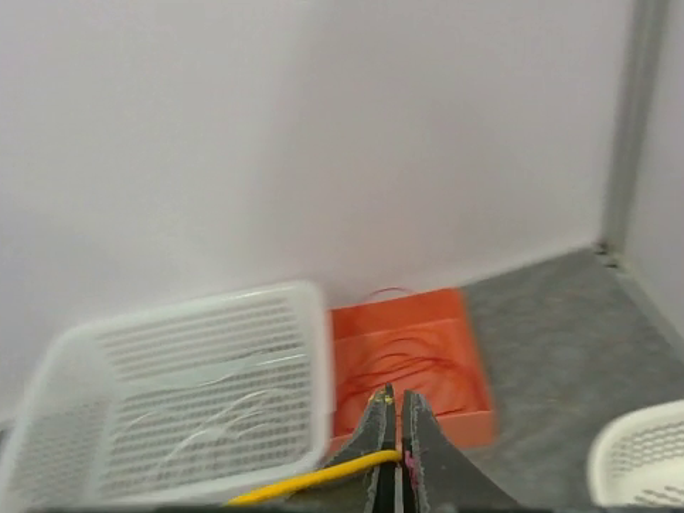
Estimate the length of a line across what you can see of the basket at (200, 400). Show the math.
True span ≈ 35.6 cm
Opposite edges: (9, 436), (330, 378)
Apparent span = √((330 − 9)² + (436 − 378)²) = 326 px
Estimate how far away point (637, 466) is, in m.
0.548
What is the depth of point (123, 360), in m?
0.719
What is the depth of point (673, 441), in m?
0.543
